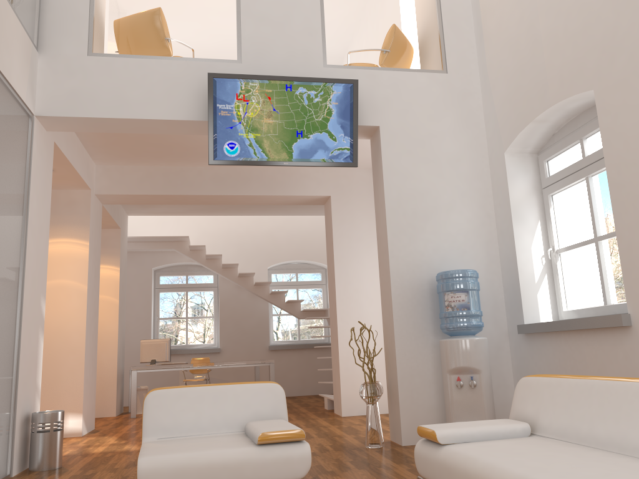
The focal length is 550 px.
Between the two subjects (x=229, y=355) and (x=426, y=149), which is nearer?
(x=426, y=149)

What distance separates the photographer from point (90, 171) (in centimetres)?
698

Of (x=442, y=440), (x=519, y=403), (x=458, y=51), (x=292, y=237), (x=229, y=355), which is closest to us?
(x=442, y=440)

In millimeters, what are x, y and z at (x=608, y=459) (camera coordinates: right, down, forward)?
(1157, 880, 2213)

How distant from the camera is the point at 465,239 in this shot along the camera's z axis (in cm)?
536

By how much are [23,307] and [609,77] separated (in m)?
4.81

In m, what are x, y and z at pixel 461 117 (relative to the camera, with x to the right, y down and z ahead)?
(1.44, -1.24, 5.62)

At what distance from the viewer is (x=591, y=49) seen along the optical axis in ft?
13.3

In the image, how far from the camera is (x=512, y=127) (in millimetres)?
5138

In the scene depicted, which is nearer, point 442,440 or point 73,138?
point 442,440

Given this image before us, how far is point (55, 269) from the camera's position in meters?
6.77

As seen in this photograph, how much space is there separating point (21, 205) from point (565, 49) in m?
4.57

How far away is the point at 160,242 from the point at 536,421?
8678mm

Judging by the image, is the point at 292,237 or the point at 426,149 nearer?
the point at 426,149

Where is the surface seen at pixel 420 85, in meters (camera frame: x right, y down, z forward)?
(1.02, -1.56, 5.62)

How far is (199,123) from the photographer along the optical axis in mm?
5200

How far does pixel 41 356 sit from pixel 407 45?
15.2 feet

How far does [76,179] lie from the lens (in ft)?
21.7

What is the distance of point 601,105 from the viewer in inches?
155

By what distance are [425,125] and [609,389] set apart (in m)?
3.56

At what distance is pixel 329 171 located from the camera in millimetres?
7870

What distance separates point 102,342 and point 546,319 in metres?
6.72

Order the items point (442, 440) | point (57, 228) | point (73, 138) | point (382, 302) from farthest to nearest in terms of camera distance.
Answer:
point (57, 228) → point (73, 138) → point (382, 302) → point (442, 440)
